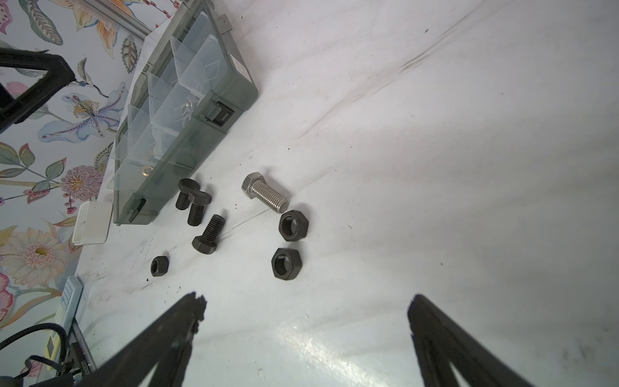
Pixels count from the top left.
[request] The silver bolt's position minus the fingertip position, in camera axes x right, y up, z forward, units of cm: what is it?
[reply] (-3.2, 4.1, 11.7)
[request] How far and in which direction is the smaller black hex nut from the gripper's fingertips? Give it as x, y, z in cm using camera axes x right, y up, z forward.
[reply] (-19.7, -5.9, 20.9)
